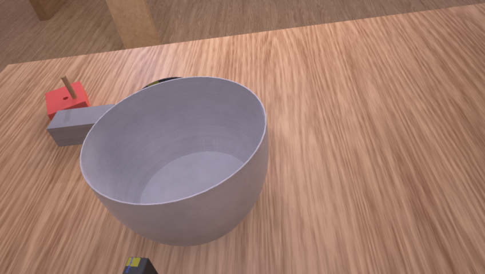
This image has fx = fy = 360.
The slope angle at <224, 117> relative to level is 78°.
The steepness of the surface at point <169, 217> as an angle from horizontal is 88°.
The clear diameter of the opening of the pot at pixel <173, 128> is 19.4 cm.
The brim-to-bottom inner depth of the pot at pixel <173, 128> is 10.7 cm.
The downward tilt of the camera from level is 42°.
